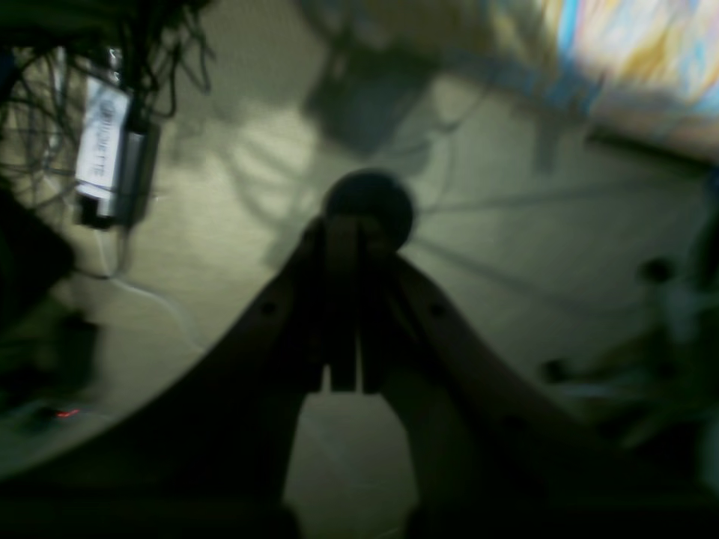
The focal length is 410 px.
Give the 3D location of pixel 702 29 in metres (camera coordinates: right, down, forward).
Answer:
(0.120, -0.084, 0.145)

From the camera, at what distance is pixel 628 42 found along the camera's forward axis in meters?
0.14

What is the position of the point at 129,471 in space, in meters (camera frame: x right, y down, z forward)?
(-0.027, 0.023, 0.047)

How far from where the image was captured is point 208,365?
0.222 feet

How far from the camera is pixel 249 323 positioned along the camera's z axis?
0.08 metres

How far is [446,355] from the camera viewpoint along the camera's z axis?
69 mm

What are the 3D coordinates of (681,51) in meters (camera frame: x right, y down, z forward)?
(0.115, -0.078, 0.147)

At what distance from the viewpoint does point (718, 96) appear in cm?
15.8

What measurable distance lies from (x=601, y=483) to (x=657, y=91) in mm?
163

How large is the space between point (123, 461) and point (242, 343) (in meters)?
0.03

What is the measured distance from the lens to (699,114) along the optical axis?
0.16m

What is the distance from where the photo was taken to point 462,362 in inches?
2.66

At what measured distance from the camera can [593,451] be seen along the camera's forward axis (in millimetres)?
53

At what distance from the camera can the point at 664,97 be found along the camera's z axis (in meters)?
0.15
